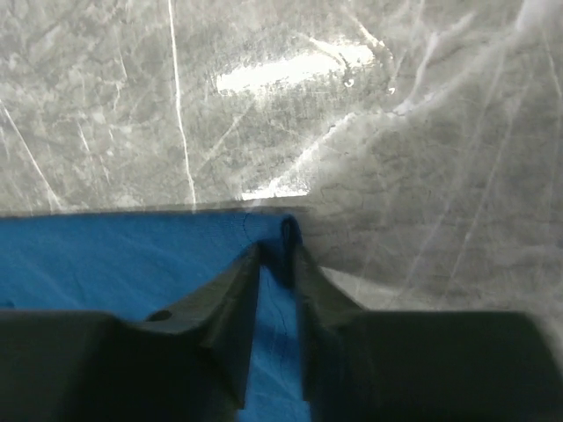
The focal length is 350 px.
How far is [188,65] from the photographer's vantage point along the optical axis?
0.453 feet

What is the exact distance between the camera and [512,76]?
0.092m

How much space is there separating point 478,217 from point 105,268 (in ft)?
0.740

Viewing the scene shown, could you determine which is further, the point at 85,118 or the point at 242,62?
the point at 85,118

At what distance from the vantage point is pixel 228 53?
0.128m

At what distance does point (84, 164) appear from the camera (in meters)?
0.200

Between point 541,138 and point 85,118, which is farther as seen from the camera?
point 85,118

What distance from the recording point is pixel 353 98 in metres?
0.114

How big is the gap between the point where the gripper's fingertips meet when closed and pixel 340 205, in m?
0.036

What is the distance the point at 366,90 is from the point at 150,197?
12.7cm

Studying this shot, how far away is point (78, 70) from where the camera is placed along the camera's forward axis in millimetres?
169

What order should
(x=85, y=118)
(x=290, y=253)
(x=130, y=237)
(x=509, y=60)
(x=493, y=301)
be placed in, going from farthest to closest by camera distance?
(x=130, y=237) → (x=85, y=118) → (x=290, y=253) → (x=493, y=301) → (x=509, y=60)

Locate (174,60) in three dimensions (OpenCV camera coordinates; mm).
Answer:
(-47, -61, 140)

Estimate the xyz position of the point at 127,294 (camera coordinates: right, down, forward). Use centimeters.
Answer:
(-10.9, 5.7, 23.2)

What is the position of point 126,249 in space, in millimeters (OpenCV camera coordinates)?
(-99, 24, 210)

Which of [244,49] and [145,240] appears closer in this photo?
[244,49]

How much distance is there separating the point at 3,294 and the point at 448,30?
43.2cm

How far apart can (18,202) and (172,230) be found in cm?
16.4

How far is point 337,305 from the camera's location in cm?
8.2

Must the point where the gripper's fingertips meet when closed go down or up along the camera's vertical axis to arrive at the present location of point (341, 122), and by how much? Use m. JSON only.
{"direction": "up", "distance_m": 0.048}

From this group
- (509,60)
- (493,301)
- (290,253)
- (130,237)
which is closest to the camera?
(509,60)

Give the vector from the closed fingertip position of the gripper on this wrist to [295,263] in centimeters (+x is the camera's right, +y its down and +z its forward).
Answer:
(0.8, 0.2, -2.0)

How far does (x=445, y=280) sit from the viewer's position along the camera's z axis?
126mm

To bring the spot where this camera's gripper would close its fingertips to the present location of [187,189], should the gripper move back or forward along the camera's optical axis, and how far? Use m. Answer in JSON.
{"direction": "forward", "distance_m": 0.019}

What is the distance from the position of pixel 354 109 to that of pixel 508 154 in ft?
0.158

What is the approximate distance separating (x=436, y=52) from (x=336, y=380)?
9.2cm

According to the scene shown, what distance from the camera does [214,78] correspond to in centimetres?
13.5
